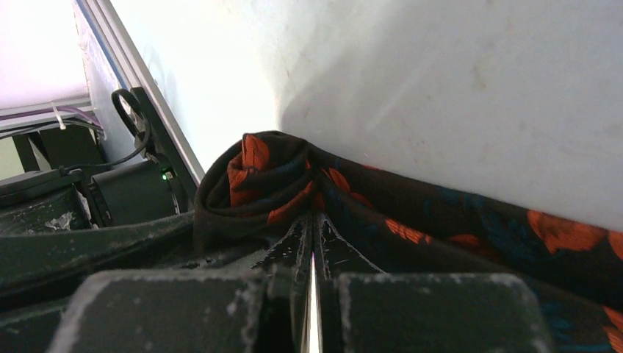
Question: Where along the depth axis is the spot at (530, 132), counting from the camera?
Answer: It's 7.9 cm away.

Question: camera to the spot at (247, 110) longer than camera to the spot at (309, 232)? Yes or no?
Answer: yes

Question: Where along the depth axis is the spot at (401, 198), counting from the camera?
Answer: Looks like 11.0 cm.

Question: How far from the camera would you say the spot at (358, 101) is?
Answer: 11.7 cm from the camera.

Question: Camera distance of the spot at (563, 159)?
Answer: About 7.6 cm.

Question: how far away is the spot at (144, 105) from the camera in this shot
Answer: Close to 28.9 cm.

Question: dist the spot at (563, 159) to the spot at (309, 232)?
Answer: Roughly 7.7 cm in a straight line.

